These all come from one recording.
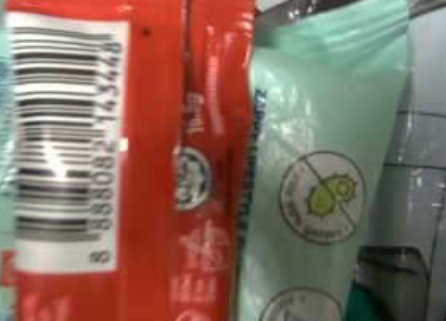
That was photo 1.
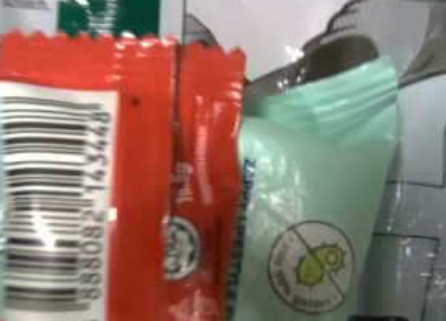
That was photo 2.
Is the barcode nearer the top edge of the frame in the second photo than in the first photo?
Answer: no
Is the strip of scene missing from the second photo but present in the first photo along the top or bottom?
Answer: bottom
